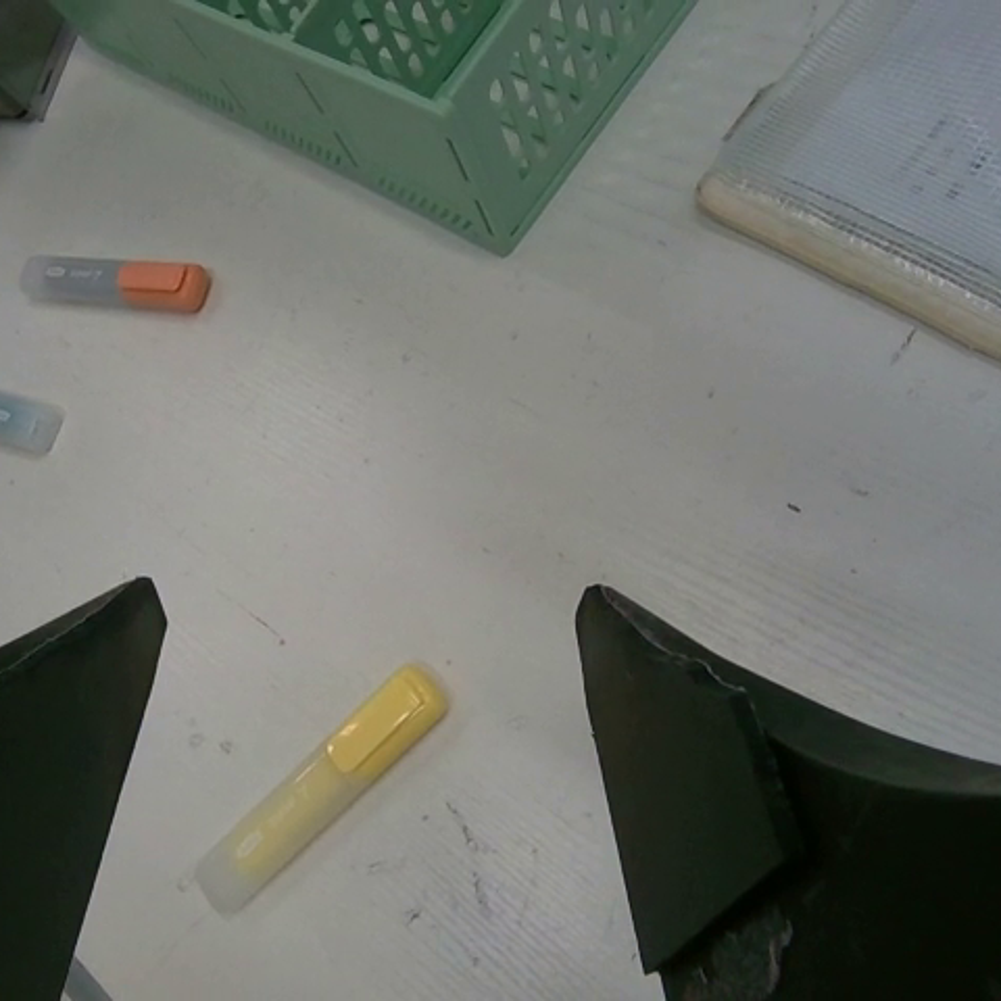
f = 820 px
What depth does the camera see the yellow highlighter at (cm)? No need to be exact. Number only.
=> 30
How much jaw opening does the yellow highlighter require (cm)? No need to be exact. Number only.
=> 2
